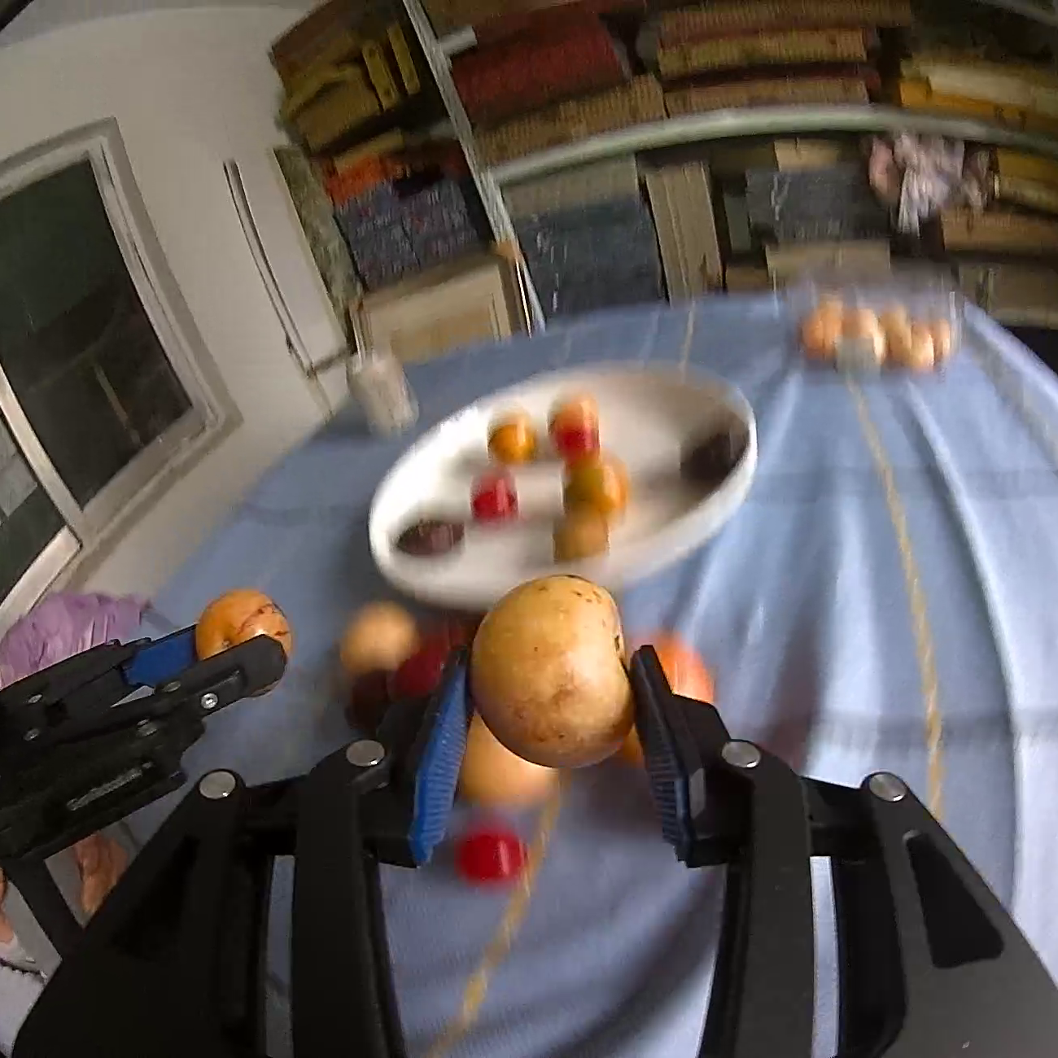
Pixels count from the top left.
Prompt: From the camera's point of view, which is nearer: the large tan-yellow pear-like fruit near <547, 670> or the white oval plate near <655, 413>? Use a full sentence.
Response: In the comparison between the large tan-yellow pear-like fruit near <547, 670> and the white oval plate near <655, 413>, the closer to the camera is the large tan-yellow pear-like fruit.

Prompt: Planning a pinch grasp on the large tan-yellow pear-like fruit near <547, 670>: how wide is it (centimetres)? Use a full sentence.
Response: The large tan-yellow pear-like fruit near <547, 670> is approximately 3.4 centimetres in width.

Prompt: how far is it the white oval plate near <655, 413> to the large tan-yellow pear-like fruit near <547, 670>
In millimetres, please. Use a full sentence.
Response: The Euclidean distance from the white oval plate near <655, 413> to the large tan-yellow pear-like fruit near <547, 670> measures 301 millimetres.

